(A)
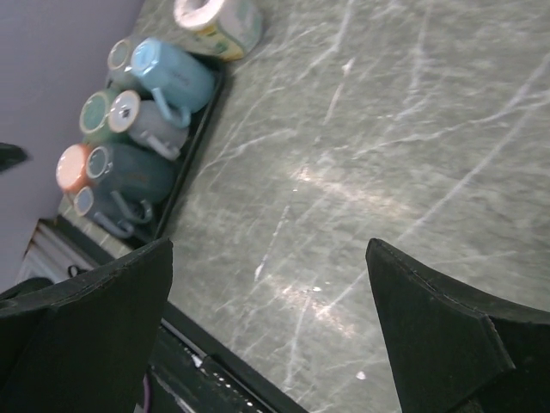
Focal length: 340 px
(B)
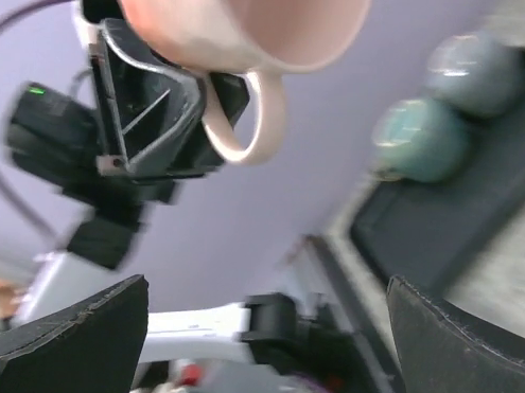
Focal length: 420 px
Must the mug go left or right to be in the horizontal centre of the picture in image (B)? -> left
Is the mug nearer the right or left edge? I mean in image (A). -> left
